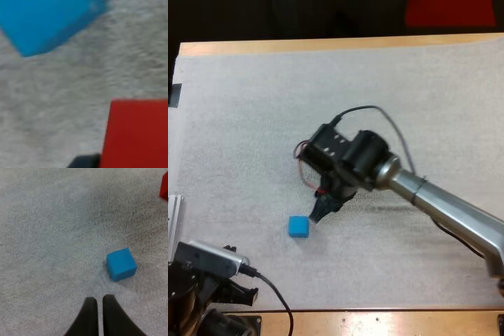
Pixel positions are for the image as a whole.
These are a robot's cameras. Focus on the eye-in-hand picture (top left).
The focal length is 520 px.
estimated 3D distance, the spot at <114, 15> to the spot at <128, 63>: 24 millimetres
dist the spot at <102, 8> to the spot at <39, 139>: 74 millimetres
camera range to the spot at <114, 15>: 252 millimetres
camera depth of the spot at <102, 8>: 245 millimetres
